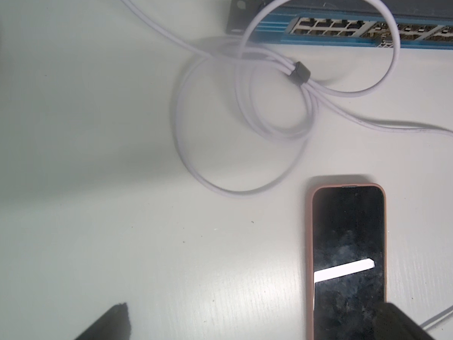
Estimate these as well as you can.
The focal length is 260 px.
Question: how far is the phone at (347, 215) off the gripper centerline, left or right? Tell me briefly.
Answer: Estimate: 3.3 inches right.

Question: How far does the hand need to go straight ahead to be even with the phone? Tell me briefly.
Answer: About 4.8 inches, forward only.

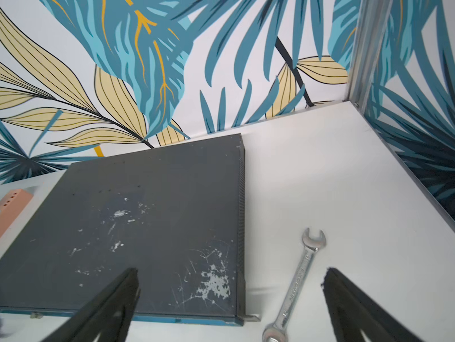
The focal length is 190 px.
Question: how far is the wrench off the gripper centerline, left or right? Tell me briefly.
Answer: Estimate: 1.8 inches right.

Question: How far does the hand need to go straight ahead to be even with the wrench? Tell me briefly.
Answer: About 2.2 inches, forward only.

